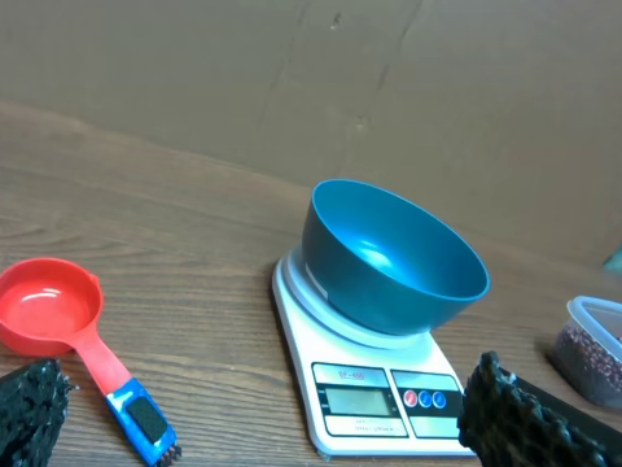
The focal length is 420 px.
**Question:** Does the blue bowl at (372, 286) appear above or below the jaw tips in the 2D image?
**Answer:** In the 2D image, the blue bowl at (372, 286) is above the jaw tips.

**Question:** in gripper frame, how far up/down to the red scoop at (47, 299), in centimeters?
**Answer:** The up/down offset of the red scoop at (47, 299) from the tool axis, in the tool frame, is 9.1 centimeters down.

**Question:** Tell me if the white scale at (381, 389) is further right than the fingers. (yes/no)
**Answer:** Yes

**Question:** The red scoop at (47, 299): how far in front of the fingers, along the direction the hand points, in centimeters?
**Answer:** 16.3 centimeters.

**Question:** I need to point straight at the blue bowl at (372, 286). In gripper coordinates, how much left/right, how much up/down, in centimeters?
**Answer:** Move the gripper 7.4 centimeters right and 9.8 centimeters down.

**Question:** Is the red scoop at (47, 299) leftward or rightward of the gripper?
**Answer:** Left, I think.

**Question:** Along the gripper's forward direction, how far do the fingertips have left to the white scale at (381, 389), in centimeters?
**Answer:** It's 16.6 centimeters.

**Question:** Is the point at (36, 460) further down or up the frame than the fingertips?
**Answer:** In the frame, the point at (36, 460) appears further down.

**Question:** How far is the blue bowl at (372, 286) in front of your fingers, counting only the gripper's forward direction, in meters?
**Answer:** Looks like 0.190 meters.

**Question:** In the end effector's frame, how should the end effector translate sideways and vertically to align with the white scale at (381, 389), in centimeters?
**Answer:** Go 8.4 centimeters right and 17.7 centimeters down.

